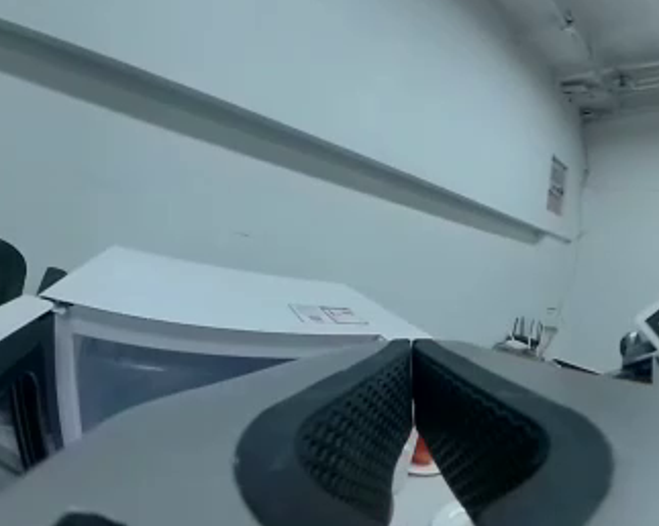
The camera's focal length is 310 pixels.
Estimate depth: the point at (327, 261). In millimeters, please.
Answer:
1606
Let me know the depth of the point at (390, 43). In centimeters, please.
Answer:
132.8
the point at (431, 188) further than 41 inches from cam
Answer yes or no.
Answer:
yes
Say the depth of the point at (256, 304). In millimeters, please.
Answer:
408
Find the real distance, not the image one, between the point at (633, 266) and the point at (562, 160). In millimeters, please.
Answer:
1307
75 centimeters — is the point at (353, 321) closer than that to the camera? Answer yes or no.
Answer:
yes
